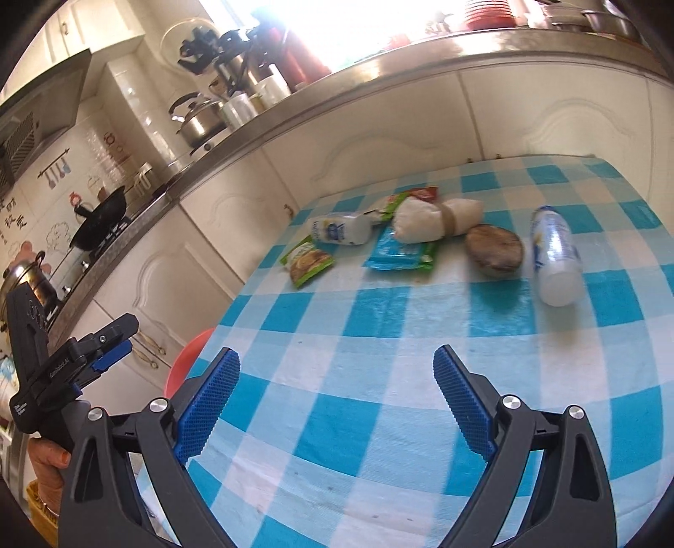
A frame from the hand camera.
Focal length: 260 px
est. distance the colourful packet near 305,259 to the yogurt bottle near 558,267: 27.4 cm
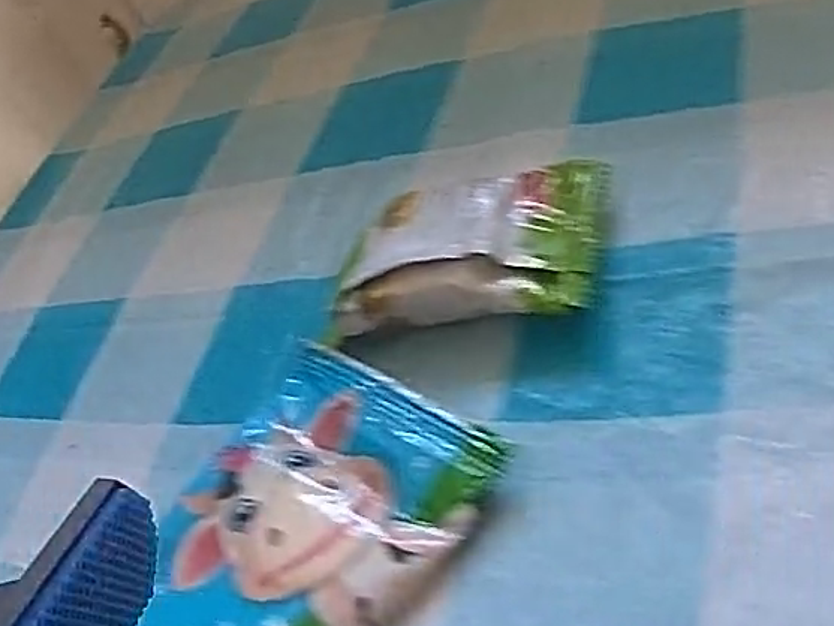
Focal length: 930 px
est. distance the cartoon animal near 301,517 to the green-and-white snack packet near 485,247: 8.2 cm
